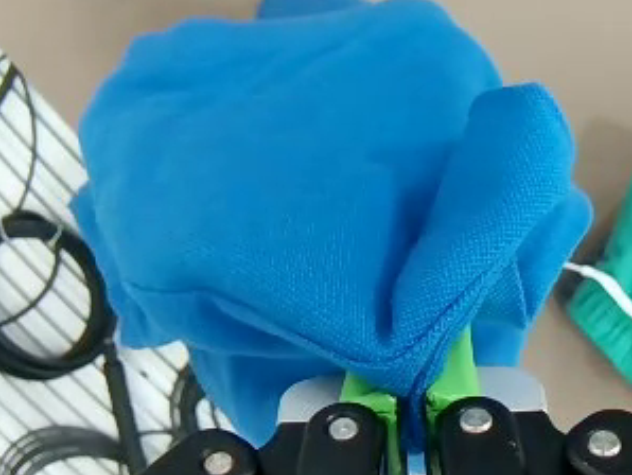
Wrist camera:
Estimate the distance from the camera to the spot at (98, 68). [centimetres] 62.9 centimetres.
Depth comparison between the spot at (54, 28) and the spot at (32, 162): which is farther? The spot at (32, 162).
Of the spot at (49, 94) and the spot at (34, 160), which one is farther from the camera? The spot at (34, 160).
